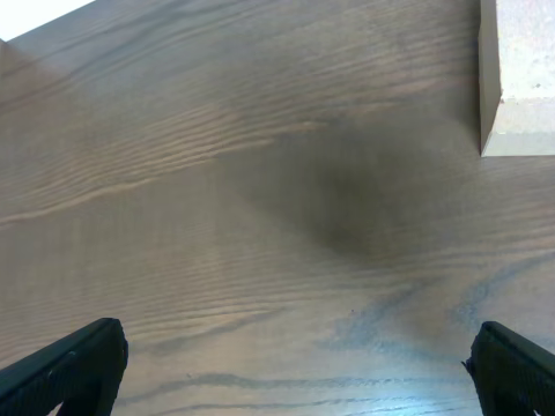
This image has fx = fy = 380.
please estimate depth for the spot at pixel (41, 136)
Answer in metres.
0.570 metres
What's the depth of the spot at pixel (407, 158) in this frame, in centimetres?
36.6 centimetres
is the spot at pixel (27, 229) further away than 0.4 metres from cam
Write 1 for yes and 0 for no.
1
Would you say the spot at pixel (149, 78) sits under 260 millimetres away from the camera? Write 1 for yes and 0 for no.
0
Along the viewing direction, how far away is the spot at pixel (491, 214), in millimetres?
325 millimetres
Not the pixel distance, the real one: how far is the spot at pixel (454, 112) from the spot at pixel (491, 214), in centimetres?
10.8 centimetres
